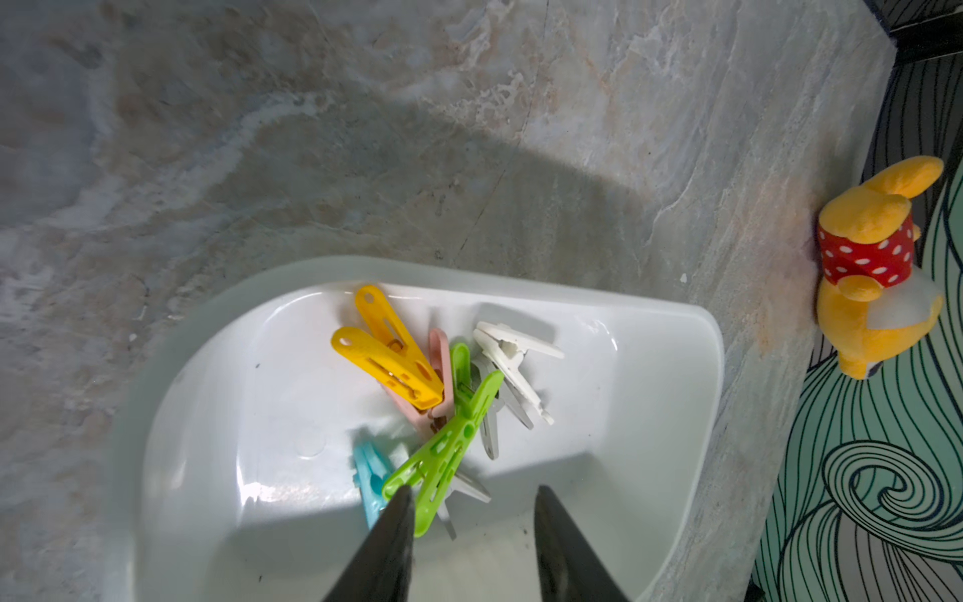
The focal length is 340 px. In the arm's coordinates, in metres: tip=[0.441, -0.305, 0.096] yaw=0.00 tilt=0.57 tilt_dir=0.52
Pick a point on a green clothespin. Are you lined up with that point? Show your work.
Green clothespin: pixel (433, 462)
Going straight down, the gripper lands at: (405, 402)
Gap right in the image ≈ 0.010 m
Gap up in the image ≈ -0.028 m
Image right, in the arm's axes = (cos(yaw), sin(yaw)) = (cos(0.00), sin(0.00)) = (1.000, 0.000)
Image up, in the arm's axes = (-sin(yaw), cos(yaw)) = (0.000, 1.000)
Move = gap right · image right + gap up · image up = 0.010 · (1.000, 0.000) + (-0.028) · (0.000, 1.000) = (0.010, -0.028) m
New position = tip + move = (0.441, -0.305) + (0.010, -0.028) = (0.451, -0.333) m
Distance to move = √(0.010² + (-0.028)²) = 0.030 m
Lined up (within 0.02 m)? 0.030 ≥ 0.02, so no
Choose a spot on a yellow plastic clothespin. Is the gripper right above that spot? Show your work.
Yellow plastic clothespin: pixel (386, 354)
Going straight down, the gripper lands at: (405, 402)
Gap right in the image ≈ -0.009 m
Gap up in the image ≈ 0.025 m
Image right, in the arm's axes = (cos(yaw), sin(yaw)) = (cos(0.00), sin(0.00)) = (1.000, 0.000)
Image up, in the arm's axes = (-sin(yaw), cos(yaw)) = (0.000, 1.000)
Move = gap right · image right + gap up · image up = -0.009 · (1.000, 0.000) + 0.025 · (0.000, 1.000) = (-0.009, 0.025) m
New position = tip + move = (0.441, -0.305) + (-0.009, 0.025) = (0.432, -0.280) m
Distance to move = √((-0.009)² + 0.025²) = 0.027 m
Lined up (within 0.02 m)? 0.027 ≥ 0.02, so no
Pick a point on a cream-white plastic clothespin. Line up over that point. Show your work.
Cream-white plastic clothespin: pixel (506, 343)
Going straight down, the gripper lands at: (405, 402)
Gap right in the image ≈ 0.059 m
Gap up in the image ≈ 0.014 m
Image right, in the arm's axes = (cos(yaw), sin(yaw)) = (cos(0.00), sin(0.00)) = (1.000, 0.000)
Image up, in the arm's axes = (-sin(yaw), cos(yaw)) = (0.000, 1.000)
Move = gap right · image right + gap up · image up = 0.059 · (1.000, 0.000) + 0.014 · (0.000, 1.000) = (0.059, 0.014) m
New position = tip + move = (0.441, -0.305) + (0.059, 0.014) = (0.500, -0.291) m
Distance to move = √(0.059² + 0.014²) = 0.061 m
Already lined up (within 0.02 m)? 0.061 ≥ 0.02, so no
